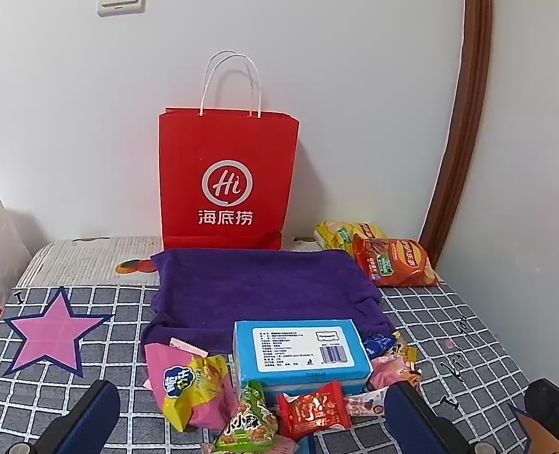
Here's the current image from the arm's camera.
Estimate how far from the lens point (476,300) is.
692 mm
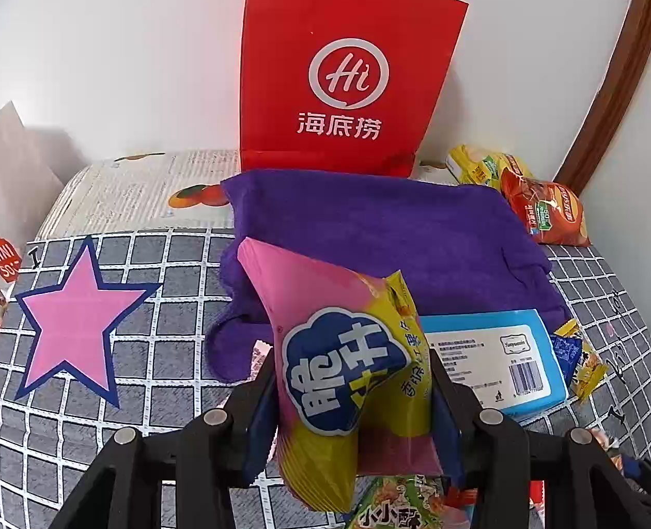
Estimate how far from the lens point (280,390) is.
90 mm
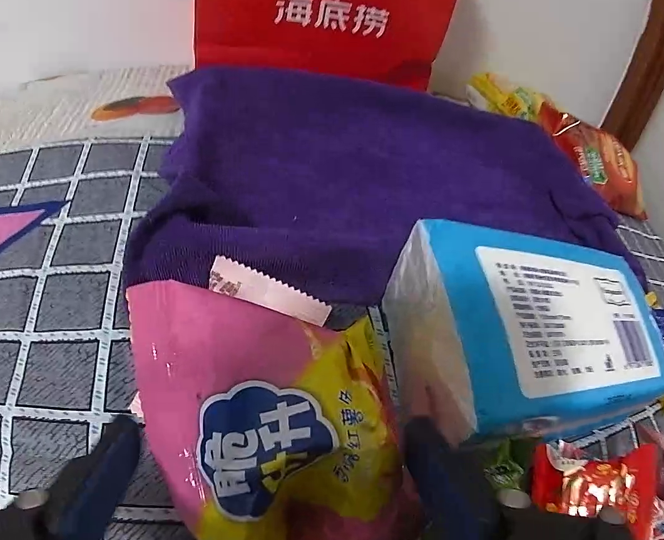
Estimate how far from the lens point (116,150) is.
227 mm
